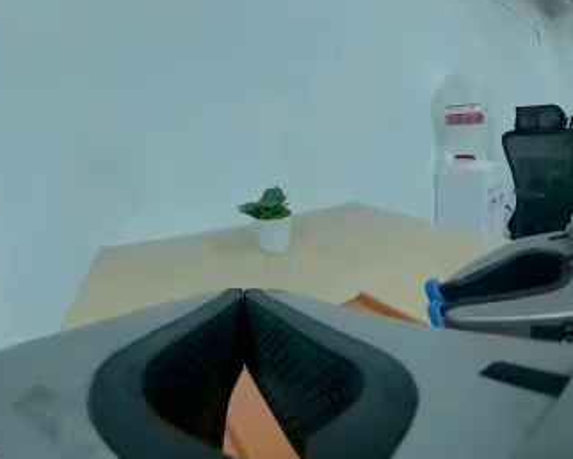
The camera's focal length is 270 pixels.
depth reading for the spot at pixel (285,111) (centimeters) = 88.8
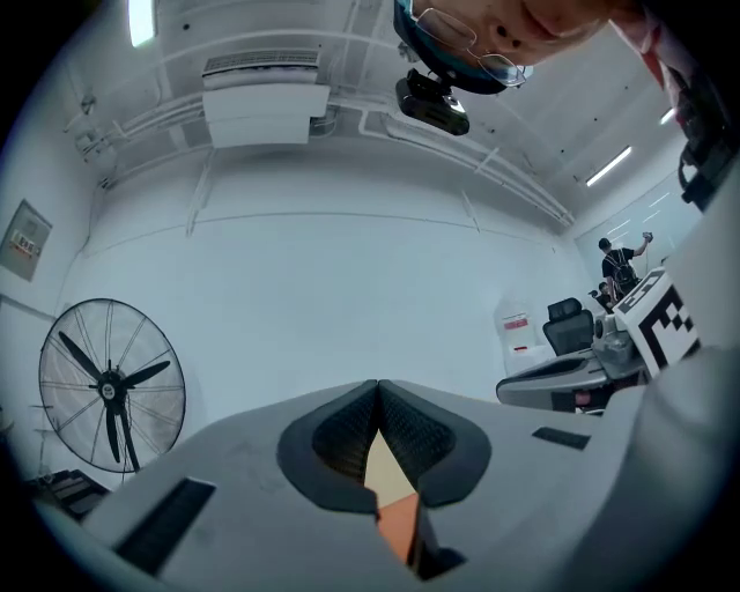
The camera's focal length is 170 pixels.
depth reading for the spot at pixel (310,286) (centimeters) = 94.4
